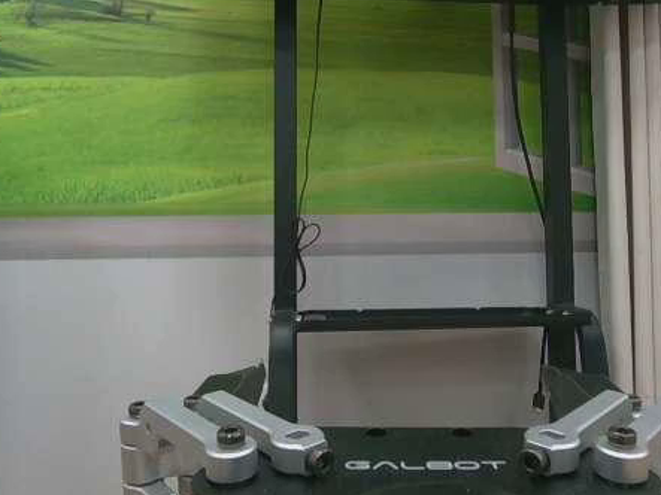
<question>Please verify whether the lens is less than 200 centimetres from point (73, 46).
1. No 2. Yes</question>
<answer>2</answer>
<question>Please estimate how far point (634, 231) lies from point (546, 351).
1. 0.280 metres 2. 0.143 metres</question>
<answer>1</answer>
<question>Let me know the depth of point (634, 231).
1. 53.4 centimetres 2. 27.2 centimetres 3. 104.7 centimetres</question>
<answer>3</answer>
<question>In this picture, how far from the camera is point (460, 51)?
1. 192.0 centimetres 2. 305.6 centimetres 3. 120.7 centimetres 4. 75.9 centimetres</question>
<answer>3</answer>
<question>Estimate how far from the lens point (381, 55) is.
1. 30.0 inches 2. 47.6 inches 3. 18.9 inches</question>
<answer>2</answer>
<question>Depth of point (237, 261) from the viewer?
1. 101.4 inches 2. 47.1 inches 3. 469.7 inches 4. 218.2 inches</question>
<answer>2</answer>
